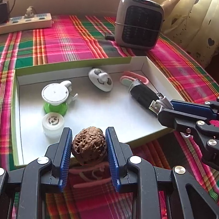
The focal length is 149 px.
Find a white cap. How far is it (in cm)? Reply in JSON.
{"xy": [53, 123], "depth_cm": 16.7}
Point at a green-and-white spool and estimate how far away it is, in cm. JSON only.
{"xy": [54, 99], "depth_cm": 17.6}
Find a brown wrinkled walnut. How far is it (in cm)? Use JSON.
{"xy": [89, 144], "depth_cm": 9.9}
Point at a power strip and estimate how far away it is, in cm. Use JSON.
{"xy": [13, 25], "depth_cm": 36.2}
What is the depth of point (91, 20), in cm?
48.8
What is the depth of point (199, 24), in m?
0.550
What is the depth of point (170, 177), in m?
0.064
